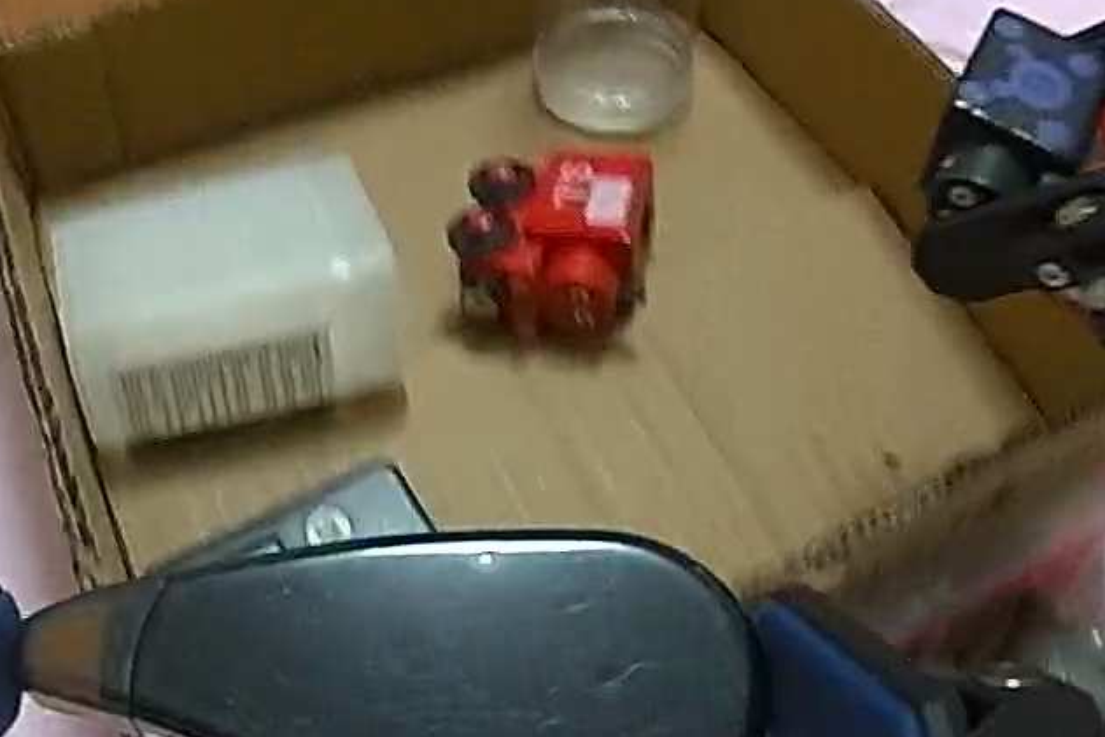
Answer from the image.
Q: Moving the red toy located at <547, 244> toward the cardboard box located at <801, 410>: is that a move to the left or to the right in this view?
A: right
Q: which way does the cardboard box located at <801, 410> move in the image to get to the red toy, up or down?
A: up
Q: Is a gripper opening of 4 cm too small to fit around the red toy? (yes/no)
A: yes
